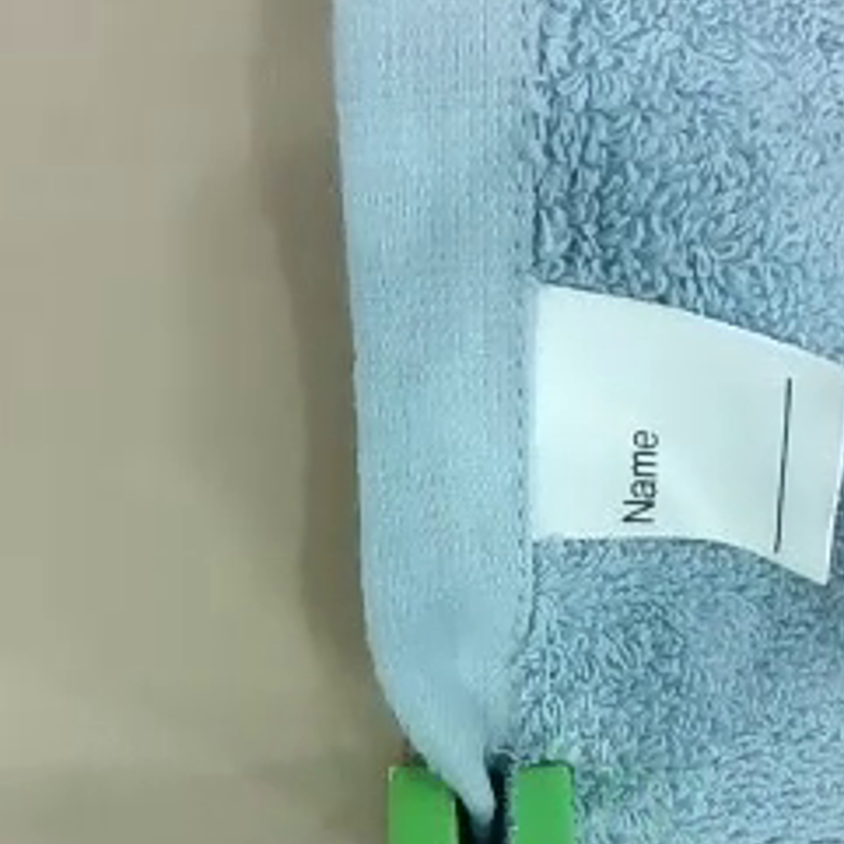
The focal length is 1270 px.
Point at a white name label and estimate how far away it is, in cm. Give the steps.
Position in the image: (688, 436)
Opposite edges: (667, 539), (700, 317)
Size in the image = √((700 - 667)² + (539 - 317)²) = 224 px
Real size ≈ 2.5 cm
Distance from the camera = focal length · real size / size in the image = 1270 · 2.5 / 224 = 14.2 cm
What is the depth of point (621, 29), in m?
0.12
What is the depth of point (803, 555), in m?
0.14
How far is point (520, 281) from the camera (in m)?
0.13
